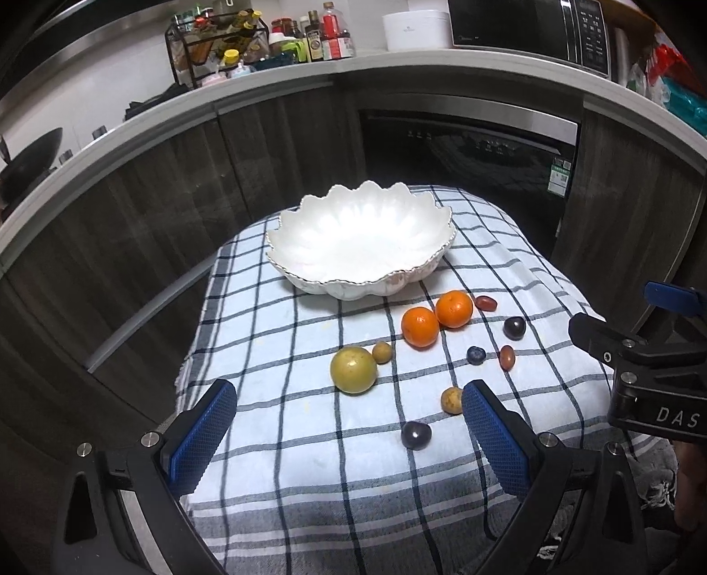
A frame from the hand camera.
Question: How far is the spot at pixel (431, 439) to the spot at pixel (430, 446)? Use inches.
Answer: Straight line: 0.3 in.

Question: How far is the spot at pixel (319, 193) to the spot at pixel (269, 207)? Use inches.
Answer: Straight line: 6.8 in.

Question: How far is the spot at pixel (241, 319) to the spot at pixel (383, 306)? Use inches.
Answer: Straight line: 8.0 in.

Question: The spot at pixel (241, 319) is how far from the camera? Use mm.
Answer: The camera is 375 mm from the spot at pixel (241, 319).

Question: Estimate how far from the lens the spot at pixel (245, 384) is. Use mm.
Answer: It's roughly 294 mm from the lens.

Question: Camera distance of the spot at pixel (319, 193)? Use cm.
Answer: 79.4 cm.

